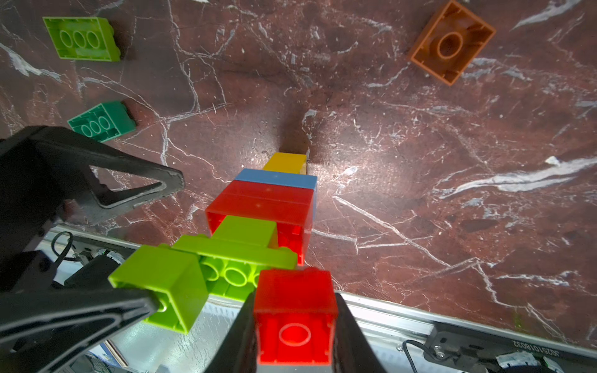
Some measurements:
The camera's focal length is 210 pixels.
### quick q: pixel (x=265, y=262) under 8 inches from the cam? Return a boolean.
True

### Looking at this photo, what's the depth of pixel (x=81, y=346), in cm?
9.1 centimetres

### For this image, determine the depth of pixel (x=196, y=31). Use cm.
18.0 centimetres

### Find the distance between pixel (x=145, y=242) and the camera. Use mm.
345 millimetres

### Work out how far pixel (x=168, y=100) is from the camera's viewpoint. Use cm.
21.6 centimetres

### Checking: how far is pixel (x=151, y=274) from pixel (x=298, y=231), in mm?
75 millimetres

